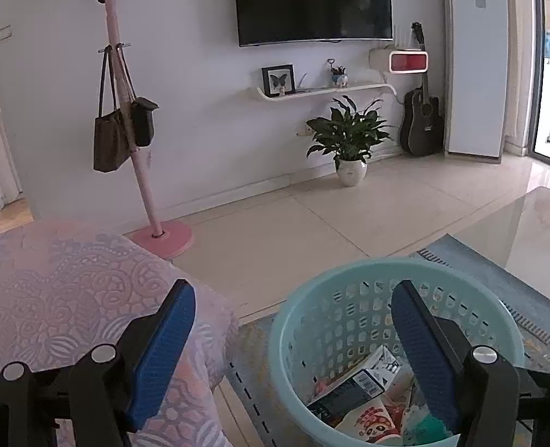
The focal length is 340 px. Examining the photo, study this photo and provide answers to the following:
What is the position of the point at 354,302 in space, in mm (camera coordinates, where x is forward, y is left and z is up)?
(424, -103, -103)

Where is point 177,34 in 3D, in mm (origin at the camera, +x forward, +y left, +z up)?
(1460, 505, 937)

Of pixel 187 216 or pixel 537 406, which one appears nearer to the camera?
pixel 537 406

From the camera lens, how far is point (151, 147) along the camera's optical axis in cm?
167.4

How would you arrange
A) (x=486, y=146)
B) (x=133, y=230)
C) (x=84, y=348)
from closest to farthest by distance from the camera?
(x=84, y=348) < (x=133, y=230) < (x=486, y=146)

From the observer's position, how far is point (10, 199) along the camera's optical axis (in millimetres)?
2583

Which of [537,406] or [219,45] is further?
[219,45]

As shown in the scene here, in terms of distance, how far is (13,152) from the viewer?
4.439 ft

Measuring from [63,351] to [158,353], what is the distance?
0.690 feet

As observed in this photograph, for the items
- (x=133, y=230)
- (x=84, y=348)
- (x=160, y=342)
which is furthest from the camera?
(x=133, y=230)

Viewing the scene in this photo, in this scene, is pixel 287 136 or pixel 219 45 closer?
pixel 219 45

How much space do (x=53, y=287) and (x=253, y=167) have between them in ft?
5.650

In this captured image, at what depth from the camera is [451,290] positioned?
37.2 centimetres

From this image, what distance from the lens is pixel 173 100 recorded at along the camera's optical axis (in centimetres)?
161.1

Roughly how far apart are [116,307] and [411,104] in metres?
2.408

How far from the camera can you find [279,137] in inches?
76.60

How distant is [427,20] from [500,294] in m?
2.238

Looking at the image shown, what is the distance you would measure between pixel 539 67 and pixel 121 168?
3.112 m

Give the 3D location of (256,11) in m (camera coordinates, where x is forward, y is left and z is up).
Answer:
(1.511, 0.111, 1.096)

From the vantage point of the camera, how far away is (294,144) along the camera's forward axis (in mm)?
2010

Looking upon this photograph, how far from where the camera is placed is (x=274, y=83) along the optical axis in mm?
1774

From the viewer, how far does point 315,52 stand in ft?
5.910

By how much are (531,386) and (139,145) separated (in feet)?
5.144
